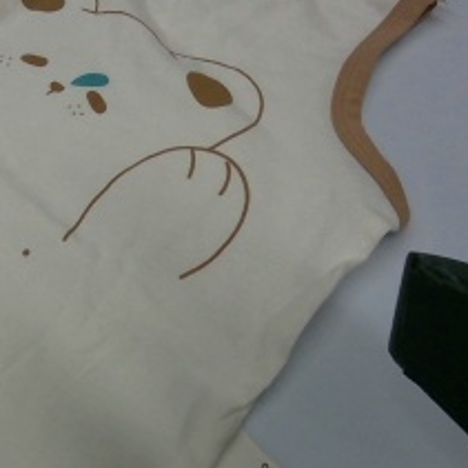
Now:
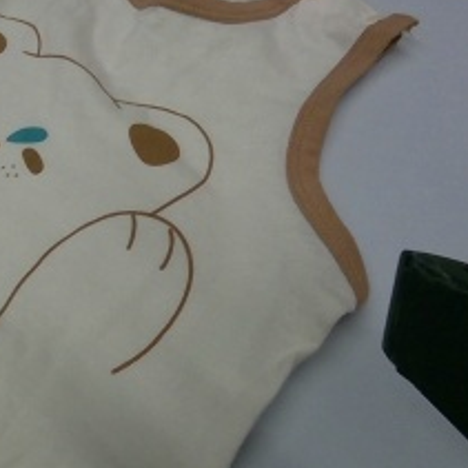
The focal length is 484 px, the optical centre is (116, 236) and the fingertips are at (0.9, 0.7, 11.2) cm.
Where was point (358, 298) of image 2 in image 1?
[401, 220]
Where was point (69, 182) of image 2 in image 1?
[132, 121]
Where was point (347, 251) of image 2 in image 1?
[390, 181]
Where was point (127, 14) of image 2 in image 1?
out of view
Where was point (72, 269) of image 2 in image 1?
[138, 193]
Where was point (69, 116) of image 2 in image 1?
[129, 65]
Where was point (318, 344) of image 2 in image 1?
[366, 255]
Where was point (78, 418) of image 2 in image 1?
[150, 313]
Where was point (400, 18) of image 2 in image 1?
out of view
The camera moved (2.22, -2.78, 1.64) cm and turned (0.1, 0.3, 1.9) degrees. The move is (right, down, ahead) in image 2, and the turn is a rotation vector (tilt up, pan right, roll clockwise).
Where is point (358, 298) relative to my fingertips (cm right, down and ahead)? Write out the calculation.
Same point in image 1: (401, 220)
Lens distortion: small
With the camera's turn undone = (401, 220) rotated by (-0.1, -0.3, -1.9) degrees = (397, 212)
Disparity in y = 212 - 298 = -86 px
Pixels from centre = 212 - 236 = -24 px
Depth = (focal length · move down - pixels from centre · move ahead) / disparity = (484 · (-2.78) - (-24) · 1.64) / (-86) = (-1345.52 - (-39.36)) / (-86) = -1306.16 / (-86) = 15.2 cm
Right of the camera = (x - centre x) · depth / focal length = (358 - 116) · 15.2 / 484 = 7.6 cm
Down from the camera = (y - centre y) · depth / focal length = (298 - 236) · 15.2 / 484 = 1.9 cm
Offset = (right, down, depth) - fingertips = (7.6, 1.9, 15.2) - (0.9, 0.7, 11.2) = (6.7, 1.2, 4.0) cm
Between the fingers? no
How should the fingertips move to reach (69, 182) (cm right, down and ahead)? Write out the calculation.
Same point in image 1: (132, 121)
Lens distortion: small
With the camera's turn undone = (132, 121) rotated by (-0.1, -0.3, -1.9) degrees = (126, 121)
Disparity in y = 121 - 182 = -61 px
Pixels from centre = 121 - 236 = -115 px
Depth = (focal length · move down - pixels from centre · move ahead) / disparity = (484 · (-2.78) - (-115) · 1.64) / (-61) = (-1345.52 - (-188.6)) / (-61) = -1156.92 / (-61) = 19.0 cm
Right of the camera = (x - centre x) · depth / focal length = (69 - 116) · 19.0 / 484 = -1.8 cm
Down from the camera = (y - centre y) · depth / focal length = (182 - 236) · 19.0 / 484 = -2.1 cm
Offset = (right, down, depth) - fingertips = (-1.8, -2.1, 19.0) - (0.9, 0.7, 11.2) = (-2.7, -2.8, 7.8) cm
Between the fingers? no
